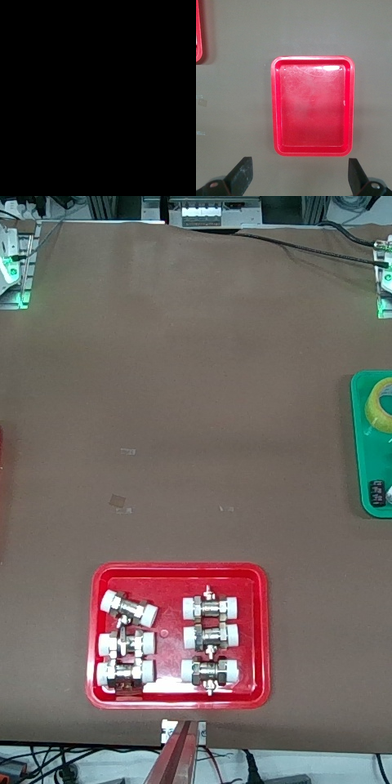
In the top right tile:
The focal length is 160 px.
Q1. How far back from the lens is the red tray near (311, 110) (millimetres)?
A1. Approx. 565 millimeters

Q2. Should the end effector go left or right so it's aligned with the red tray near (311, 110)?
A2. Right

